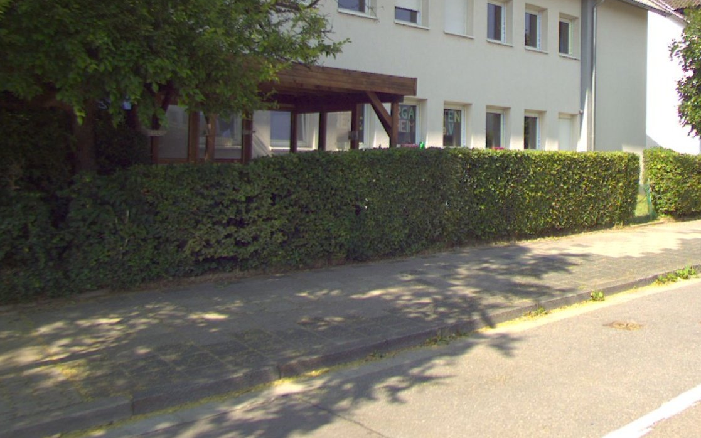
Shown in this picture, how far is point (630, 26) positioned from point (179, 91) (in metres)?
19.3

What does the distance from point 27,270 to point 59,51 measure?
2126mm

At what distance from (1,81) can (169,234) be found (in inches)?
89.8

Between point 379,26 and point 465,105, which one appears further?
point 465,105

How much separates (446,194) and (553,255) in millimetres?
1769

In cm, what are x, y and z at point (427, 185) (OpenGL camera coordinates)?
(113, 47, -896)

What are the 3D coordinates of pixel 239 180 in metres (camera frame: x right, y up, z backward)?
(-1.25, 0.43, -7.26)

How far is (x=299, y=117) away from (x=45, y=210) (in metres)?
5.04

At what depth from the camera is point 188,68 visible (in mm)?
5818

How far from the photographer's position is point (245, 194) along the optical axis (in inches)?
293

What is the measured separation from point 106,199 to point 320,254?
2.58m

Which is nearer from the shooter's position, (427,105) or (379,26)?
(379,26)

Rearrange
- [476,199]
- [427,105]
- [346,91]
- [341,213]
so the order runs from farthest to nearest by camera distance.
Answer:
[427,105], [346,91], [476,199], [341,213]

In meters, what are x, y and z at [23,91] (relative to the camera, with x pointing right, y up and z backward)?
(-2.66, 1.01, -5.26)

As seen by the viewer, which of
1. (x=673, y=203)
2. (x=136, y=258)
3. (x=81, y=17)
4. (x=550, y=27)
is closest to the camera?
(x=81, y=17)

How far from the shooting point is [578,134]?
19254mm

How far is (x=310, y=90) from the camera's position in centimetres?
1013

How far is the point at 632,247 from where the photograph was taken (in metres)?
9.54

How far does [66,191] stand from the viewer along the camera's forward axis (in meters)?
6.43

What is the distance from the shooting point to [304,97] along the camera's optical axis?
11.4 meters

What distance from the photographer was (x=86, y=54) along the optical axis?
5543 millimetres

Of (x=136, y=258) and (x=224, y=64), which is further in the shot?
(x=136, y=258)

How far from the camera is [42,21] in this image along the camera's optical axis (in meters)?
5.17
